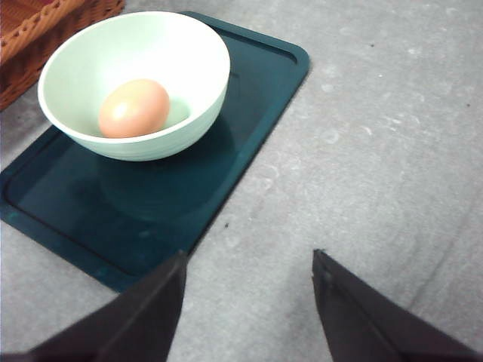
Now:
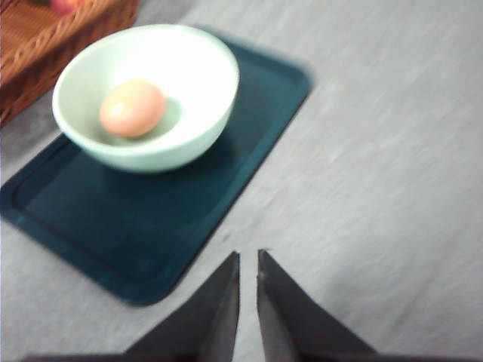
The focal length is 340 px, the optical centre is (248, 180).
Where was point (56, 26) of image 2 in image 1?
[40, 15]
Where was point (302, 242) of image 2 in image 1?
[305, 228]
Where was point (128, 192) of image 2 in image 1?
[123, 183]
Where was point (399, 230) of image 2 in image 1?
[405, 212]
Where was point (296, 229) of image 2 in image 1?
[299, 215]
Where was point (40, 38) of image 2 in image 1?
[23, 29]
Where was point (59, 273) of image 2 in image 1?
[55, 268]
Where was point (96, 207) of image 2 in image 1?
[90, 200]
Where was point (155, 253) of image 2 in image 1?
[153, 244]
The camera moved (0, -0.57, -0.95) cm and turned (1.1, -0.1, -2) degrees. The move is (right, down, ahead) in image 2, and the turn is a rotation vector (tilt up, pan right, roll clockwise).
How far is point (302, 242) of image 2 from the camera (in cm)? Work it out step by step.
Same point in image 1: (305, 228)
Lens distortion: small
Without the rotation = (305, 228) rotated by (-1.1, 0.1, 2) degrees = (304, 237)
Parallax in y = 237 - 242 = -5 px, too small to triangulate
Depth by eye: about 25.2 cm
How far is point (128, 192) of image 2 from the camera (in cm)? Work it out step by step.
Same point in image 1: (123, 183)
Lens distortion: small
Without the rotation = (123, 183) rotated by (-1.1, 0.1, 2) degrees = (124, 185)
Parallax in y = 185 - 192 = -7 px, too small to triangulate
Depth by eye: about 26.9 cm
